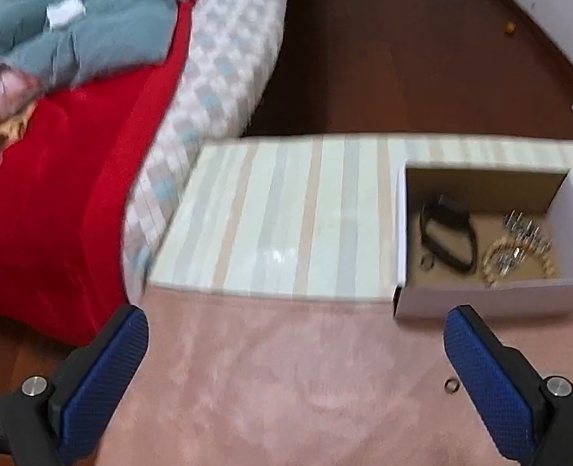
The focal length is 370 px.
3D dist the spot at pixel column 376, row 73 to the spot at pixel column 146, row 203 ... 112.7 cm
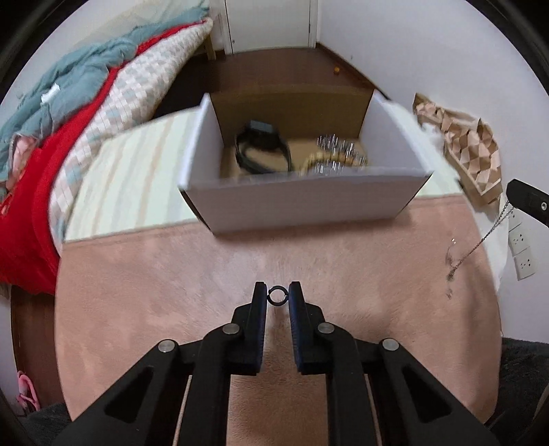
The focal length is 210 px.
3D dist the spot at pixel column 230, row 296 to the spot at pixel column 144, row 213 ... 13.5 cm
